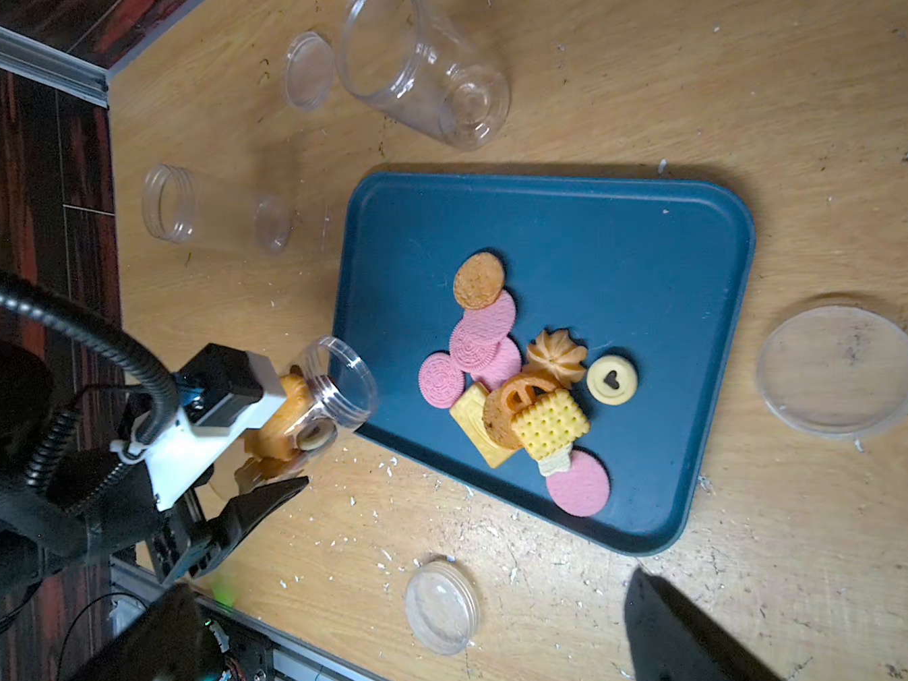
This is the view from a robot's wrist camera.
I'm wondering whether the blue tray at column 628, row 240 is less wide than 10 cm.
No.
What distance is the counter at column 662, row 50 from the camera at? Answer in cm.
27.9 cm.
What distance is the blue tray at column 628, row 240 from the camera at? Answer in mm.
292 mm.
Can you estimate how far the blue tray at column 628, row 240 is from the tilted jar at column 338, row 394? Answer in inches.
8.3 in.
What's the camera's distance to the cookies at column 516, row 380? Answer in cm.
31.5 cm.
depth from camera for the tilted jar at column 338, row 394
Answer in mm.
302 mm.
